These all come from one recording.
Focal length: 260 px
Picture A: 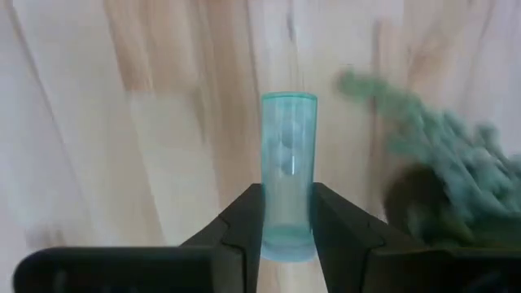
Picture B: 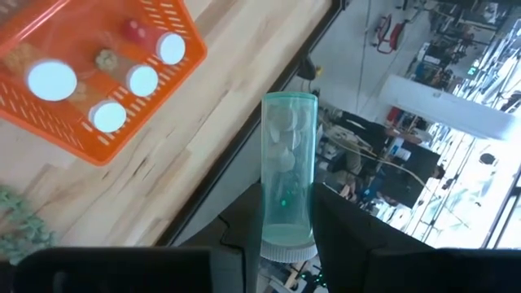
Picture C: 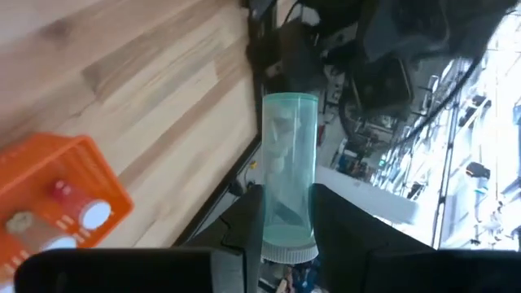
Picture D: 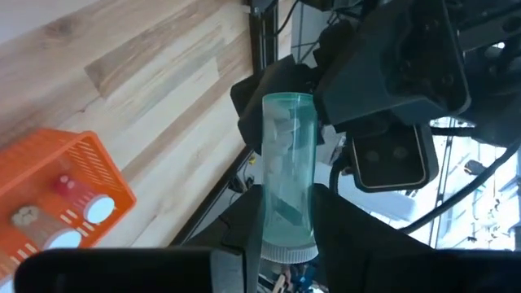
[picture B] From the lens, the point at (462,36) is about 3769 mm away.
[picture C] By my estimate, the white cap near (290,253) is 94 mm from the camera.
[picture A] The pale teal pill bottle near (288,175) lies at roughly 97 mm from the camera.
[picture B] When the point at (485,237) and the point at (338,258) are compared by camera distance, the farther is the point at (485,237).
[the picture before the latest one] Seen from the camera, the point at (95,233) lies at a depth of 265 mm.
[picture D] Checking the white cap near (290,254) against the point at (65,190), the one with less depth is the white cap near (290,254).
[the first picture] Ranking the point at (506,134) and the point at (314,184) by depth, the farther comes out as the point at (506,134).
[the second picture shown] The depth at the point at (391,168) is 3214 mm.
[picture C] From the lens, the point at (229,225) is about 70 mm away.
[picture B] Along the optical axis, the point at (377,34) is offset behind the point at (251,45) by 3365 mm.
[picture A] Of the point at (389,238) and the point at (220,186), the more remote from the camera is the point at (220,186).
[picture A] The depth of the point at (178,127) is 167 mm.
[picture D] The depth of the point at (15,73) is 204 mm.
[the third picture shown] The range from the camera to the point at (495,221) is 2926 mm.
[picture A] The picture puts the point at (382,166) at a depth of 196 mm.
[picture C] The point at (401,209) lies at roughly 3704 mm from the camera.
